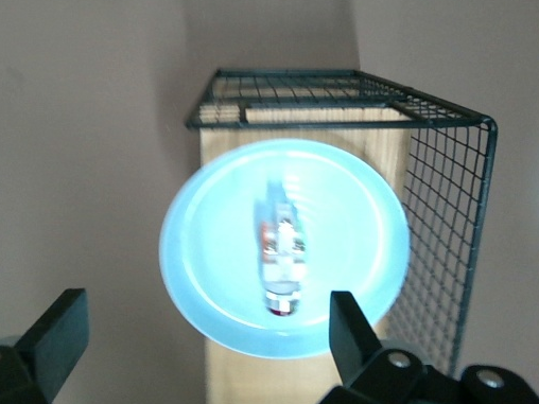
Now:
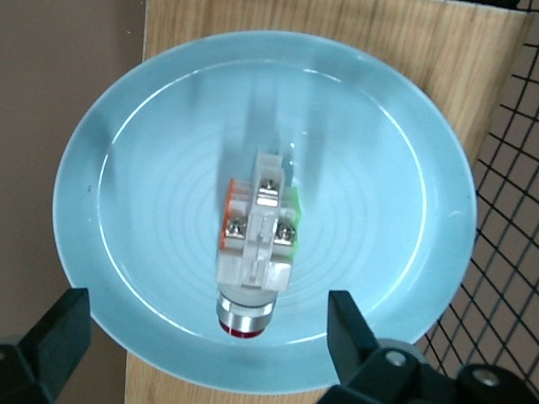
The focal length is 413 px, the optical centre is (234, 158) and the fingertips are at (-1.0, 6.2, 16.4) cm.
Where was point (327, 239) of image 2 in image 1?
[324, 247]
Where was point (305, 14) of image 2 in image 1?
[289, 130]
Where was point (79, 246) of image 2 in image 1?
[175, 277]
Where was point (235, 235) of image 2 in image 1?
[270, 252]
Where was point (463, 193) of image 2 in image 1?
[396, 209]
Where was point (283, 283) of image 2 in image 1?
[303, 276]
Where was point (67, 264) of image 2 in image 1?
[171, 289]
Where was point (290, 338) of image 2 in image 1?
[313, 313]
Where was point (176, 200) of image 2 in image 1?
[231, 239]
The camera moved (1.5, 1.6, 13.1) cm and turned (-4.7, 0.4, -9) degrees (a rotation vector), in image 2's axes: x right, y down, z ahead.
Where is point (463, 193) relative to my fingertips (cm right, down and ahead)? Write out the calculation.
Match in image 1: (396, 209)
Lens distortion: small
With the camera's turn undone = (396, 209) rotated by (4.7, -0.4, 9) degrees = (384, 199)
Parallax in x = 384 − 463 = -79 px
Pixels from centre = 384 − 234 = 150 px
Depth = (focal length × move right − pixels from centre × move ahead) ÷ parallax = (413 × 1.5 − 150 × 13.1) ÷ (-79) = (619.5 − 1965) ÷ (-79) = -1345.5 ÷ (-79) = 17.0 cm
Right of the camera = (x − centre x) × depth ÷ focal length = (463 − 234) × 17.0 ÷ 413 = 9.4 cm
Down from the camera = (y − centre y) × depth ÷ focal length = (193 − 158) × 17.0 ÷ 413 = 1.4 cm
Offset = (right, down, depth) − fingertips = (9.4, 1.4, 17.0) − (-1.0, 6.2, 16.4) = (10.4, -4.8, 0.6) cm
Is that point where the fingertips would close? no
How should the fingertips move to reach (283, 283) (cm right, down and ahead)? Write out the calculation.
Match in image 1: (303, 276)
Lens distortion: small
With the camera's turn undone = (303, 276) rotated by (4.7, -0.4, 9) degrees = (282, 249)
Parallax in y = 249 − 283 = -34 px
Pixels from centre = 249 − 158 = 91 px
Depth = (focal length × move down − pixels from centre × move ahead) ÷ parallax = (413 × 1.6 − 91 × 13.1) ÷ (-34) = (660.8 − 1192.1) ÷ (-34) = -531.3 ÷ (-34) = 15.6 cm
Right of the camera = (x − centre x) × depth ÷ focal length = (283 − 234) × 15.6 ÷ 413 = 1.9 cm
Down from the camera = (y − centre y) × depth ÷ focal length = (283 − 158) × 15.6 ÷ 413 = 4.7 cm
Offset = (right, down, depth) − fingertips = (1.9, 4.7, 15.6) − (-1.0, 6.2, 16.4) = (2.9, -1.5, -0.8) cm
Is that point where the fingertips would close? maybe
